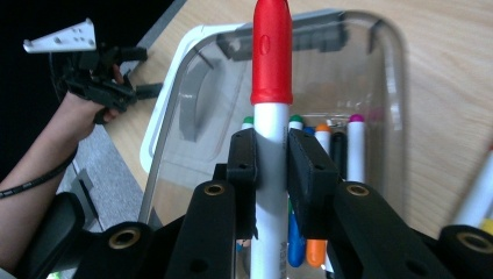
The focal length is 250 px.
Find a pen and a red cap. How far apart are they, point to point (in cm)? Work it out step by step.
Pen: at (271, 99), depth ≈ 9.5 cm
Red cap: at (272, 24), depth ≈ 9.6 cm
Difference across the image ≈ 2.8 cm
Depth difference = 9.6 - 9.5 = 0.1 cm
Straight-line distance = sqrt(difference across the image^2 + depth difference^2) = sqrt(2.8^2 + 0.1^2) = 2.8 cm
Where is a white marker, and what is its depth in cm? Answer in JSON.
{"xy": [356, 120], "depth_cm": 24.6}
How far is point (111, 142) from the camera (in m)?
1.414
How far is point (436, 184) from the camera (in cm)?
21.9
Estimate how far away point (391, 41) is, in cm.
14.2
